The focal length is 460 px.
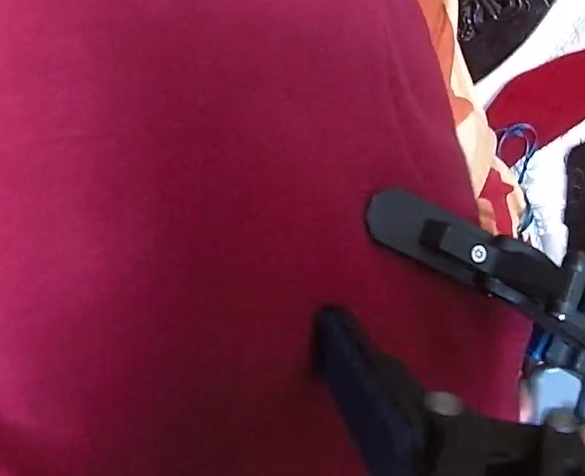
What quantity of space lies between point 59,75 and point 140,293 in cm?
4.8

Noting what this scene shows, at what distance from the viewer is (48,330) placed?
7.5 cm

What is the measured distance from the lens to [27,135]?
0.256ft

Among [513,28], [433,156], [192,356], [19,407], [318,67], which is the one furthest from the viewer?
[513,28]

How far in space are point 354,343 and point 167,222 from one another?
0.051m

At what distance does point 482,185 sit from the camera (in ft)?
1.340

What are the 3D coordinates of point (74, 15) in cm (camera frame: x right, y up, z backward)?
(-4.5, 4.8, -8.1)

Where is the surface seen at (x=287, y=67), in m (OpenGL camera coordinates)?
(0.000, 0.048, -0.125)

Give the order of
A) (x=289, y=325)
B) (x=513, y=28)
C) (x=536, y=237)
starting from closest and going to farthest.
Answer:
(x=289, y=325)
(x=536, y=237)
(x=513, y=28)

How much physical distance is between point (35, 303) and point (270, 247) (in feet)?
0.187

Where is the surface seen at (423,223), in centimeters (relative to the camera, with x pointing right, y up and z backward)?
(4.4, 0.4, -14.7)

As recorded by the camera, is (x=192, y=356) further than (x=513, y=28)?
No

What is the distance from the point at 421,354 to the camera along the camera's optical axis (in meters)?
0.154

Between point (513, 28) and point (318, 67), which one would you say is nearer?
point (318, 67)

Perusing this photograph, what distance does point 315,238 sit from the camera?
0.126 meters

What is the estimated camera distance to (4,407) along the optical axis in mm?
72

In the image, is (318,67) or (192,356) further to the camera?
(318,67)

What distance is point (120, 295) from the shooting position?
83 millimetres

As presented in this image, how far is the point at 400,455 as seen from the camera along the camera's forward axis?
76 mm

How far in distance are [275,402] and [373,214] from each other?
2.64 inches

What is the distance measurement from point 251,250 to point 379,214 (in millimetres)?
54

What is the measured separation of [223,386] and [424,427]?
4.5 cm

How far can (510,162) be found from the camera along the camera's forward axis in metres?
0.590
